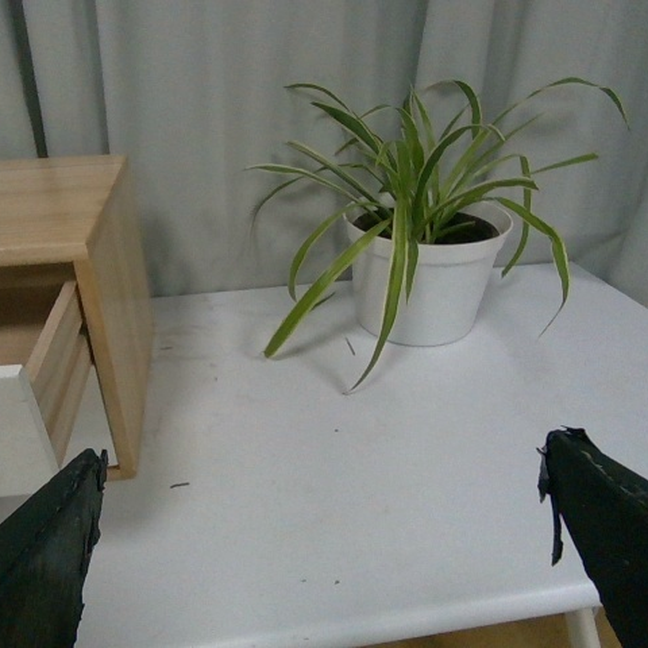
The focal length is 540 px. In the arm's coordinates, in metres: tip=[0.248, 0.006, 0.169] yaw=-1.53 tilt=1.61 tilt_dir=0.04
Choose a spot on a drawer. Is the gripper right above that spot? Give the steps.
Drawer: at (19, 344)
Going straight down, the gripper lands: below the picture
Gap right in the picture ≈ -0.177 m
Gap up in the picture ≈ 0.249 m
Picture right, in the arm's axes = (cos(yaw), sin(yaw)) = (cos(-1.53), sin(-1.53)) = (0.041, -0.999)
Picture up, in the arm's axes = (-sin(yaw), cos(yaw)) = (0.999, 0.041)
Move = gap right × picture right + gap up × picture up = -0.177 × (0.041, -0.999) + 0.249 × (0.999, 0.041) = (0.241, 0.187) m
Goal = tip + move = (0.248, 0.006) + (0.241, 0.187) = (0.489, 0.193) m
Length of the move = √(0.241² + 0.187²) = 0.305 m
Lined up (within 0.02 m)? 0.305 ≥ 0.02, so no
